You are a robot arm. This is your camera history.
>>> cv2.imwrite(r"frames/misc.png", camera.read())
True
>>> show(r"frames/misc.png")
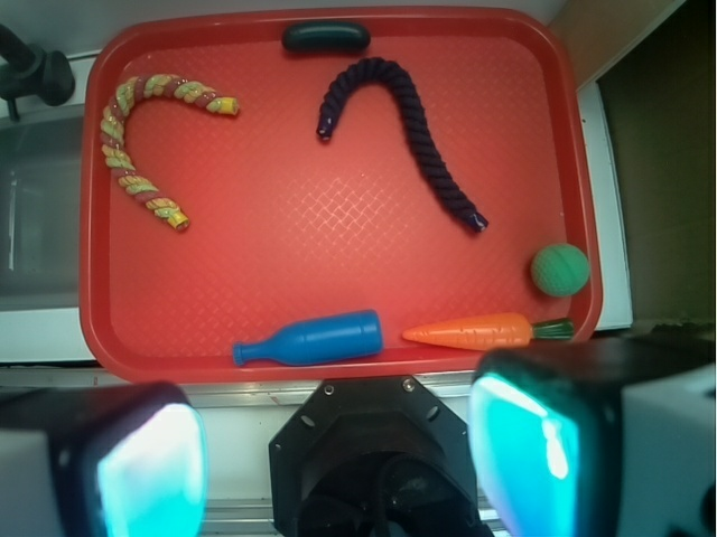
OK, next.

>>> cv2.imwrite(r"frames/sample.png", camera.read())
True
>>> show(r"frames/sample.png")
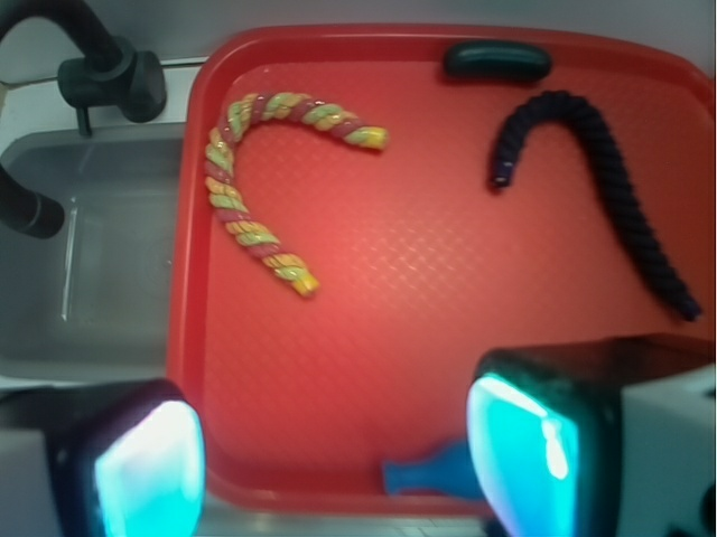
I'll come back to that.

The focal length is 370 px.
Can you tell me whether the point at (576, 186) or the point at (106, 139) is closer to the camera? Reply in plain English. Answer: The point at (576, 186) is closer to the camera.
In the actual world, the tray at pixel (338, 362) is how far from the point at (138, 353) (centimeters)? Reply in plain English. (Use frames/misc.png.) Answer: About 15.6 cm.
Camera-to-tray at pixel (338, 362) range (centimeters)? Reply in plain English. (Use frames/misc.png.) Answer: About 27.4 cm from the camera.
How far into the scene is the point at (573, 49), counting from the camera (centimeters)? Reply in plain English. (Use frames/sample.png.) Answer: I'd estimate 23.1 cm.
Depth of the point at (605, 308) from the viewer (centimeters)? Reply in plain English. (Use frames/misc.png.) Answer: It's roughly 29.8 cm from the lens.
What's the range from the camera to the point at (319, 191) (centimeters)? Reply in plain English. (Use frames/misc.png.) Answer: Somewhere near 29.5 cm.
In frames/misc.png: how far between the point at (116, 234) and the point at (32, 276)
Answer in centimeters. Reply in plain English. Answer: That's roughly 9.5 cm.
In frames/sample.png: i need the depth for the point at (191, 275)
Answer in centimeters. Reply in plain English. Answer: Approximately 22.1 cm.
